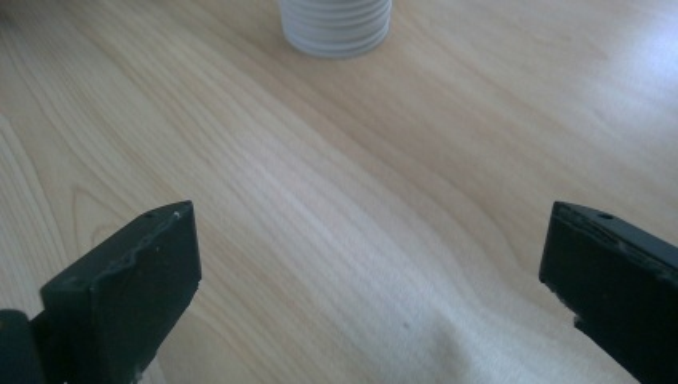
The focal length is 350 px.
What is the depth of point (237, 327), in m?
0.138
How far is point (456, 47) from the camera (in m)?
0.226
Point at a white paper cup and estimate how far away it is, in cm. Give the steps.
Position in the image: (333, 28)
Endpoints: (283, 28), (387, 28)
Span in the image = 387 - 283 = 104 px
Real span ~ 6.6 cm
Depth = focal length * real span / span in the image = 350 * 6.6 / 104 = 22.2 cm
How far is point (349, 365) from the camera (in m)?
0.130
